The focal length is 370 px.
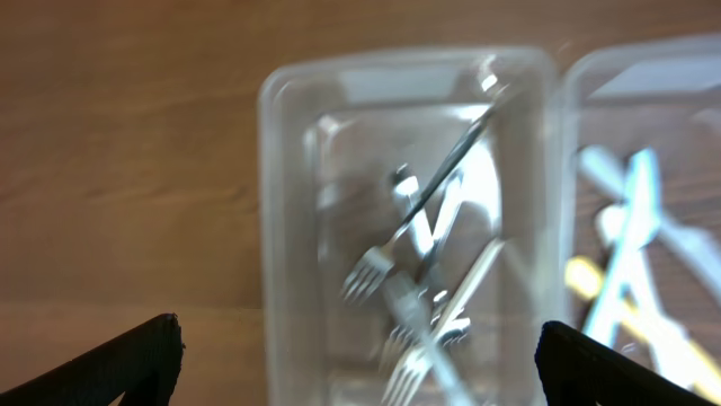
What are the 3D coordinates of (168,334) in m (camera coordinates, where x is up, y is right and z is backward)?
(-0.032, -0.047, -0.089)

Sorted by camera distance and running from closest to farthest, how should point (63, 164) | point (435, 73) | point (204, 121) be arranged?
point (435, 73) → point (204, 121) → point (63, 164)

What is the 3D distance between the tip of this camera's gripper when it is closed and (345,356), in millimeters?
274

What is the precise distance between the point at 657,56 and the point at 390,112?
0.187 metres

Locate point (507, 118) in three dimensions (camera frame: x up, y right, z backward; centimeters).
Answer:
(7.2, 12.3, -30.9)

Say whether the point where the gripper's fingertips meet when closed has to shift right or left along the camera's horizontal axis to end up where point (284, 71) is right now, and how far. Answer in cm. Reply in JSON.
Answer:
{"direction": "left", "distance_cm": 5.0}

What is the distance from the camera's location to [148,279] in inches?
14.65

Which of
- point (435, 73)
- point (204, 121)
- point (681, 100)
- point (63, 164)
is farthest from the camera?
point (63, 164)

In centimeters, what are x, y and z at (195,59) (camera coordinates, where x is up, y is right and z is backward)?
(14.2, -16.3, -35.6)

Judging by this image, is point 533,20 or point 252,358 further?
point 252,358

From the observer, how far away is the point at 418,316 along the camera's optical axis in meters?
0.334

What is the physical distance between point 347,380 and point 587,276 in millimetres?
232

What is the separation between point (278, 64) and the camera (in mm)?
343

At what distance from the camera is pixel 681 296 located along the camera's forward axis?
301 mm

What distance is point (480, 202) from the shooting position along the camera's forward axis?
321mm

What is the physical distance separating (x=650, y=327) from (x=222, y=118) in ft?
1.373

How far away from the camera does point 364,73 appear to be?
243 mm

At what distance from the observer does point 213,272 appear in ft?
1.185

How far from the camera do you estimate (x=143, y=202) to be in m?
0.370

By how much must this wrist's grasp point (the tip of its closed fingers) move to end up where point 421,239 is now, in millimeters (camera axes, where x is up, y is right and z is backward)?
(2, 55, -235)

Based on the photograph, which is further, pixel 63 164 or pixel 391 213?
pixel 63 164

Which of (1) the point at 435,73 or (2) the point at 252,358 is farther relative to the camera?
(2) the point at 252,358

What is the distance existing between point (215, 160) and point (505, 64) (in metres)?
0.270

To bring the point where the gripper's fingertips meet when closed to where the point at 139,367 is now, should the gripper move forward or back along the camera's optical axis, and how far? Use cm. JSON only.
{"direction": "back", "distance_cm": 1.8}

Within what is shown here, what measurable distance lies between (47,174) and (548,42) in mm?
508

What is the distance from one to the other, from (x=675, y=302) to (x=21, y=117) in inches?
25.72

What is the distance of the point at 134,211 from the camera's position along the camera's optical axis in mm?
372
